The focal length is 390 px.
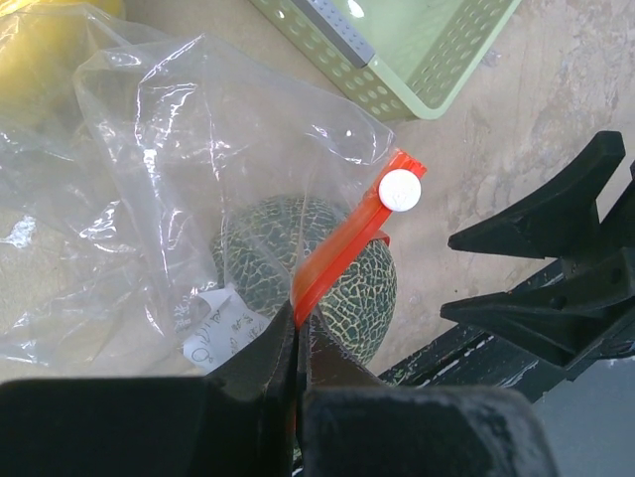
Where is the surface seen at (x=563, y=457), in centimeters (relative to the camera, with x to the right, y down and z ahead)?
(31.2, 27.9, 49.5)

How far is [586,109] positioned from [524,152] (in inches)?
4.30

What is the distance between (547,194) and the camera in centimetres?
23.8

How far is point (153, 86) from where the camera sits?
0.897ft

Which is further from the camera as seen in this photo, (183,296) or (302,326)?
(183,296)

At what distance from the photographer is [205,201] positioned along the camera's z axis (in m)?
0.299

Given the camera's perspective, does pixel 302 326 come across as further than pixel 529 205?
No

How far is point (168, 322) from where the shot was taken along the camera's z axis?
0.299 meters

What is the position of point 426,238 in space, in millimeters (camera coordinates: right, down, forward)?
(102, -4, 381)

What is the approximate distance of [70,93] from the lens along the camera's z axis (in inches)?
10.03

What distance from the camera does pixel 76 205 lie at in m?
0.269

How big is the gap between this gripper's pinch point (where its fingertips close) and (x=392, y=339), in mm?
256

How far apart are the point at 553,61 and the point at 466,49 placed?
0.195 meters

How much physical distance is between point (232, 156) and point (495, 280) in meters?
0.309

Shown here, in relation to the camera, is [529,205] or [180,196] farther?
[180,196]

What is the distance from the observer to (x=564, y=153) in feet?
1.441

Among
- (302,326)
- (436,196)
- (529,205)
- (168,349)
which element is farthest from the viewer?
(436,196)

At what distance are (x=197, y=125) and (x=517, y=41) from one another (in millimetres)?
336

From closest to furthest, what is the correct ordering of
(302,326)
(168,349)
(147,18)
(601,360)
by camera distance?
(302,326) < (147,18) < (168,349) < (601,360)

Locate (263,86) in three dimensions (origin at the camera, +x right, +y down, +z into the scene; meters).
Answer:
(-0.046, -0.122, 0.302)

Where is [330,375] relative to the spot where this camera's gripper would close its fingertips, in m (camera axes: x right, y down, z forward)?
(0.010, 0.003, -0.068)

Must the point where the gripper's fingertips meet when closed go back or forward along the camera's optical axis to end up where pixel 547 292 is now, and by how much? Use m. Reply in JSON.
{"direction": "forward", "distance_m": 0.060}

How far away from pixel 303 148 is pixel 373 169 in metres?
0.062

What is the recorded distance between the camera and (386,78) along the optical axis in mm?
251

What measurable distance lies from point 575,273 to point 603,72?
342mm

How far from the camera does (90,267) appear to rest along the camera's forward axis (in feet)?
0.902

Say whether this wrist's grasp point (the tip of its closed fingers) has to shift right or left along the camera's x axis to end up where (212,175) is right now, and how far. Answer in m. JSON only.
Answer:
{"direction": "left", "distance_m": 0.077}
